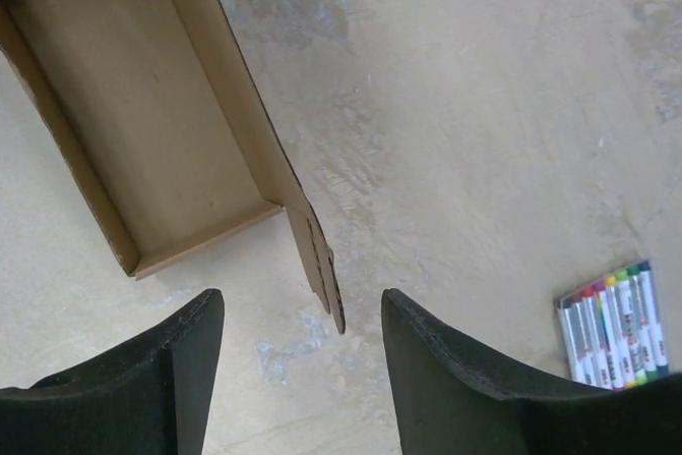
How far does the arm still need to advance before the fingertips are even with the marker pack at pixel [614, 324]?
10 cm
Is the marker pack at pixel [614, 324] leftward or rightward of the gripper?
Right
